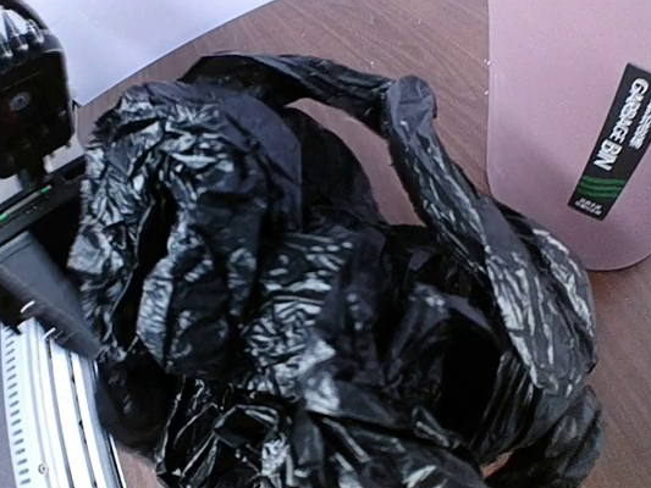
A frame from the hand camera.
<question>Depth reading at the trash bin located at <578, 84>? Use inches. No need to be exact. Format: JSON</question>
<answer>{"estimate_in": 7}</answer>
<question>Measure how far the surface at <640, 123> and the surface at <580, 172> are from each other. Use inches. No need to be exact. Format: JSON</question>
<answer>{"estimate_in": 2}</answer>
